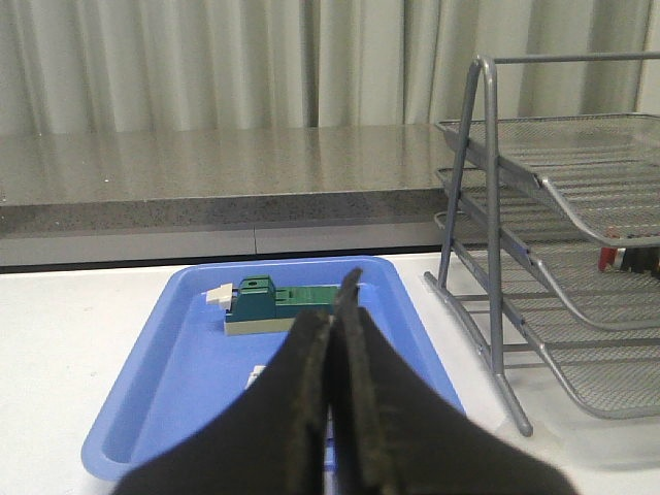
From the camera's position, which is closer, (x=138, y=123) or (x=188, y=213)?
(x=188, y=213)

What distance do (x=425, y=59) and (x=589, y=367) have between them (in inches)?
35.83

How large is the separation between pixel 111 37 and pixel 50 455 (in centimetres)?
98.5

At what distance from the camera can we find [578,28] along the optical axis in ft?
3.913

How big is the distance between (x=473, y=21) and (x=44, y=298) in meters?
1.072

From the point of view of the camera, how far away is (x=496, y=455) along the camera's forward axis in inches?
2.56

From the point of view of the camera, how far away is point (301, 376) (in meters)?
0.087

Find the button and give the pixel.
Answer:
(626, 259)

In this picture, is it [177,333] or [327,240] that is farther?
[327,240]

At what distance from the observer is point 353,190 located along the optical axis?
2.256 ft

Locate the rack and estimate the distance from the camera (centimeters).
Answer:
(561, 197), 33.7 centimeters

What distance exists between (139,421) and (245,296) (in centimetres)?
15.2

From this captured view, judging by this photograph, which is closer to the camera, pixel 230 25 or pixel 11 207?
pixel 11 207

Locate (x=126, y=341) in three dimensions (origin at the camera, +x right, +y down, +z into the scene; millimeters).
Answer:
(-208, 120, 518)

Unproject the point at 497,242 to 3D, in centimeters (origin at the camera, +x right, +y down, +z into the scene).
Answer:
(13.5, 1.5, 41.1)

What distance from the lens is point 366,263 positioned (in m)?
0.622

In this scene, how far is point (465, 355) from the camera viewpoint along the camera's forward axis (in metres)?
0.486

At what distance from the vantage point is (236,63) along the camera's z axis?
1154 mm

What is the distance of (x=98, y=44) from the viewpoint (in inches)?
44.85

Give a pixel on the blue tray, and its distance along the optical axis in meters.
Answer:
(185, 371), 0.461 meters

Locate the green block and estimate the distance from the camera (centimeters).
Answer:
[278, 303], 51.5 centimeters
